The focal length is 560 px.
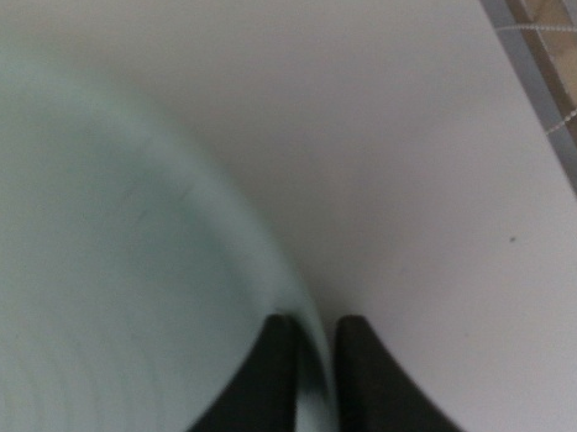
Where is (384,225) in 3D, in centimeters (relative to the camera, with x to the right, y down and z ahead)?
(2.2, 0.2, 12.8)

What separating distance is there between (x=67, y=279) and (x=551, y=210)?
4.32 inches

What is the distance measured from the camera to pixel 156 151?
0.125 m

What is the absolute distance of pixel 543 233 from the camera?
126mm

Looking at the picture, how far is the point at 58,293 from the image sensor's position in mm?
128

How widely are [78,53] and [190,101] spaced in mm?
28

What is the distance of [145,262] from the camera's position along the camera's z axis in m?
0.126

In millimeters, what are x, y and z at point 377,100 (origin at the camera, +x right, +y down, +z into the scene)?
(20, -26, 124)

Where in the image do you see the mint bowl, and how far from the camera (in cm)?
[51,267], 12.7 cm

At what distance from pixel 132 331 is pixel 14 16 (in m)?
0.076

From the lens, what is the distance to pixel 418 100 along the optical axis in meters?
0.123

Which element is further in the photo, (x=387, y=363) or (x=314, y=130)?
(x=314, y=130)

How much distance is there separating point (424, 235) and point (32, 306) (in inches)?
3.59

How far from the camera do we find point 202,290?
127 millimetres

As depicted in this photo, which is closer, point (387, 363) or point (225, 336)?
point (387, 363)

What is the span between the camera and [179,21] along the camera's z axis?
5.00 inches

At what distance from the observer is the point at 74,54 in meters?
0.127
